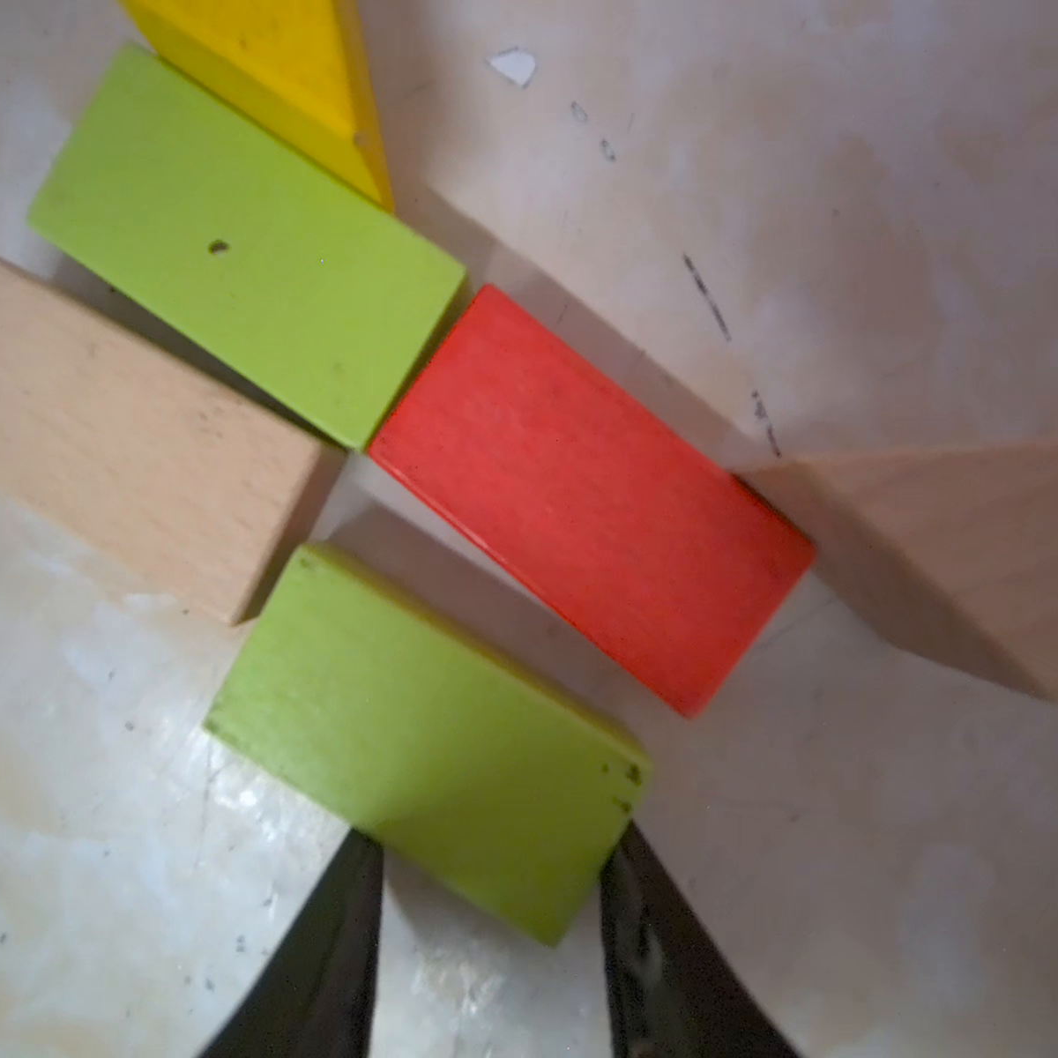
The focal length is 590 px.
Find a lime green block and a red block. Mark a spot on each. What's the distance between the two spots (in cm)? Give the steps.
Lime green block: at (429, 742), depth ~ 8.6 cm
Red block: at (588, 495), depth ~ 8.6 cm
Difference in the image plane ~ 4.1 cm
Depth difference = 8.6 - 8.6 = 0.0 cm
Straight-line distance = sqrt(difference in the image plane**2 + depth difference**2) = sqrt(4.1**2 + 0.0**2) = 4.1 cm
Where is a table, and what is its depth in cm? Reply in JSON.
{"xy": [910, 231], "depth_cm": 9.8}
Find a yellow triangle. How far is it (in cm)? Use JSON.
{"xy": [284, 63], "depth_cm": 7.4}
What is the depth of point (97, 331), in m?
0.090
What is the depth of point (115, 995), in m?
0.105
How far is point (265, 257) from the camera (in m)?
0.088
